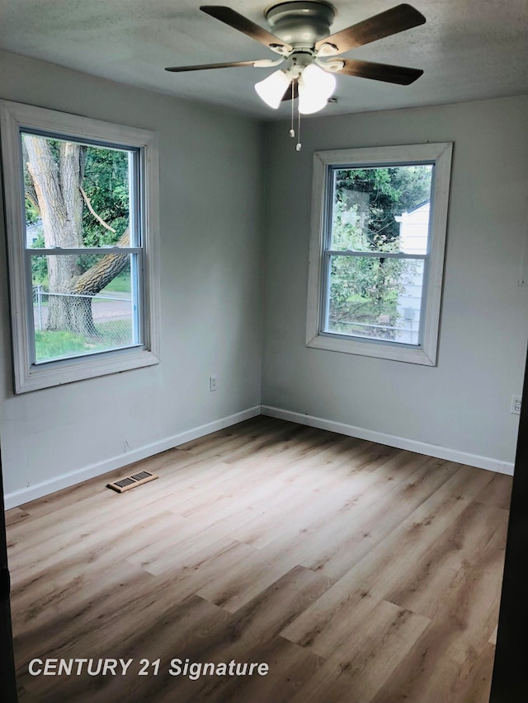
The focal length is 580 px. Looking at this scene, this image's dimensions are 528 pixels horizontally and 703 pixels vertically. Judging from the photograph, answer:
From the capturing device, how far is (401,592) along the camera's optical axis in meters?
2.61

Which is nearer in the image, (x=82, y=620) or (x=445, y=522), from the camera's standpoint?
(x=82, y=620)

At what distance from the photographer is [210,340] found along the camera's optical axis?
178 inches

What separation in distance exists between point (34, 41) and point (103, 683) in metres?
2.77

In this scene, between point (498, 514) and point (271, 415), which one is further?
point (271, 415)

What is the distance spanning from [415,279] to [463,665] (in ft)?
8.78

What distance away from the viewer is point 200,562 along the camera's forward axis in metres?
2.81

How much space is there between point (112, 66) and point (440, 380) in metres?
2.88

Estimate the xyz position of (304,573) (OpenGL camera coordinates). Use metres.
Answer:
(0.19, -1.05, -2.75)

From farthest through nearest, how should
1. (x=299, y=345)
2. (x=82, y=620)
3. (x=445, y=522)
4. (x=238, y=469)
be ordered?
1. (x=299, y=345)
2. (x=238, y=469)
3. (x=445, y=522)
4. (x=82, y=620)

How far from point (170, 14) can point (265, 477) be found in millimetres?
2657

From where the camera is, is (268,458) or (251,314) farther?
(251,314)

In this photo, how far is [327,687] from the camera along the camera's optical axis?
204 centimetres

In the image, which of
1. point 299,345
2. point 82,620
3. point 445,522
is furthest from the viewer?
point 299,345

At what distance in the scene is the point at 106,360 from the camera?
3689 mm

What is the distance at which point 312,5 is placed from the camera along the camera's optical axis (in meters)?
2.22

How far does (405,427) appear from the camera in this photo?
4348 mm

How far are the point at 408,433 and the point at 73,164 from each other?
9.61 ft

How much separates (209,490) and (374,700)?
1788 mm

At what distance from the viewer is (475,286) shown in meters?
3.89

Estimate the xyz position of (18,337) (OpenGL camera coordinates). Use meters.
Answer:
(-1.33, 0.08, -3.16)

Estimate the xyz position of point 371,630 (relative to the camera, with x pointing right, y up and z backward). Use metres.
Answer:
(0.43, -1.13, -2.35)

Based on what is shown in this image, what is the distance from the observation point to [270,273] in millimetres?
4902
